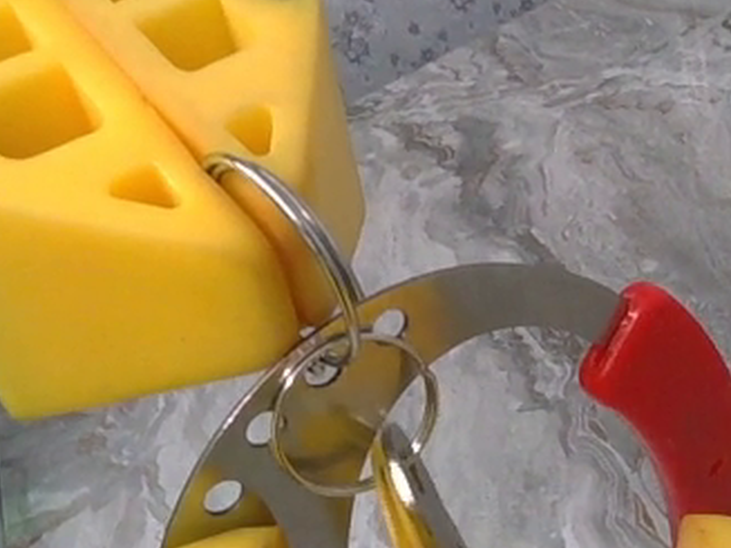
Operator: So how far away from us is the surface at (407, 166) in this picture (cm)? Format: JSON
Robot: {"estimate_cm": 63.7}
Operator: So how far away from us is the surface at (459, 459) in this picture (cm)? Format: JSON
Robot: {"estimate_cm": 41.7}
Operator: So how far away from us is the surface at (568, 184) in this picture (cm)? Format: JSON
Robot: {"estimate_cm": 55.4}
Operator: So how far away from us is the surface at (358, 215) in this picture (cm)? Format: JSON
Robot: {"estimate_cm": 10.6}
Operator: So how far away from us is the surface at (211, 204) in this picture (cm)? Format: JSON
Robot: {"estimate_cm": 8.2}
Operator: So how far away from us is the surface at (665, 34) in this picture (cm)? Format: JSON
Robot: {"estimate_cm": 66.2}
